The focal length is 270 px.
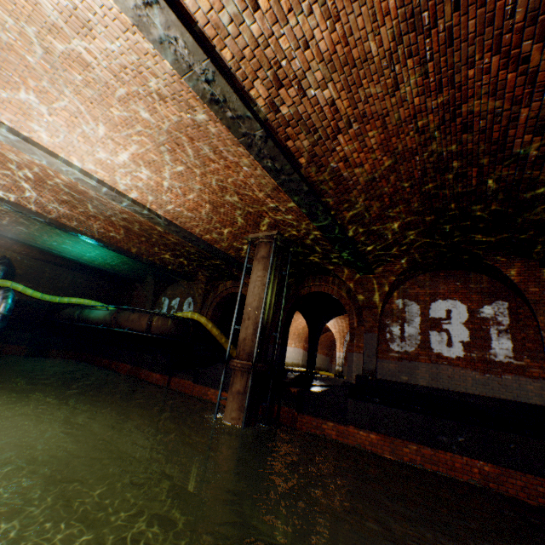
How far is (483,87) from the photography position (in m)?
3.81

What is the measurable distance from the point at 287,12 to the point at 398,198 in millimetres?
4429

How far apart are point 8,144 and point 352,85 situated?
7346mm

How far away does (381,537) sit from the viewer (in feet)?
21.8

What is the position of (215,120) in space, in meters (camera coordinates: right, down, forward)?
(-1.01, -2.67, 4.79)

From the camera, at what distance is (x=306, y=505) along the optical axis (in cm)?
777

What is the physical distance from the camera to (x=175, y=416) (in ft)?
38.8

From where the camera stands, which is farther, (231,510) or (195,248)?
(195,248)

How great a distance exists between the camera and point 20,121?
18.4 feet

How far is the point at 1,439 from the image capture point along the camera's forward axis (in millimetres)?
13266

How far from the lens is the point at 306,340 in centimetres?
2647

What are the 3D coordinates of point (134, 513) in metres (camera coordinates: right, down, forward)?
(-4.73, 8.22, 9.31)

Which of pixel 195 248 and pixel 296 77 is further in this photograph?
pixel 195 248

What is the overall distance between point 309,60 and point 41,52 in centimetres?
434

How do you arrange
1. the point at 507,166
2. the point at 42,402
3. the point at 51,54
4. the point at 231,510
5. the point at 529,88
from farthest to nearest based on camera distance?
1. the point at 42,402
2. the point at 231,510
3. the point at 507,166
4. the point at 51,54
5. the point at 529,88

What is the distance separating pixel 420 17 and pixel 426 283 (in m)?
8.64

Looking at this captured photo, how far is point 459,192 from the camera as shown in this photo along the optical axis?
5.92 m

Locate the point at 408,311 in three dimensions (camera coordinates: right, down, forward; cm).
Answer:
(504, 144, 1011)

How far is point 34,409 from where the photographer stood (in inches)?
611

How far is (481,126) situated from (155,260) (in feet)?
42.9

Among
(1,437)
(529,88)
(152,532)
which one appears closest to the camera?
(529,88)

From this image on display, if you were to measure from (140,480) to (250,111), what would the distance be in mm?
13530

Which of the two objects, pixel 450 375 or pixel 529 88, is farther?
pixel 450 375
